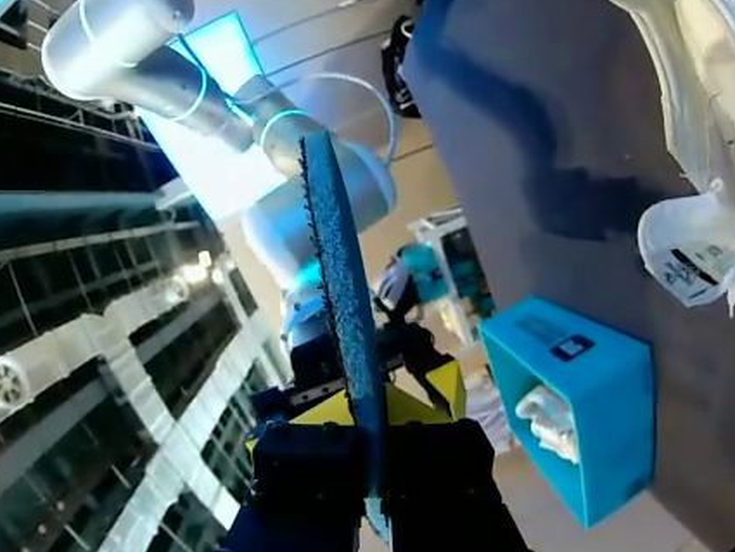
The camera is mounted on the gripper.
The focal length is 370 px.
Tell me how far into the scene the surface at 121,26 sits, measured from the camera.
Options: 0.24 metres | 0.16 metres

0.24 metres

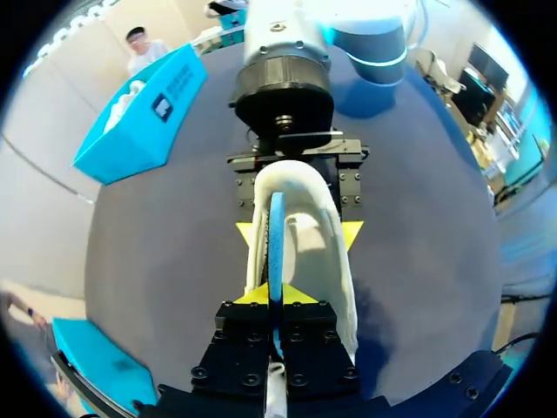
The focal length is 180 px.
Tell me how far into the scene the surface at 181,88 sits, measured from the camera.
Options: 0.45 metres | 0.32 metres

0.32 metres

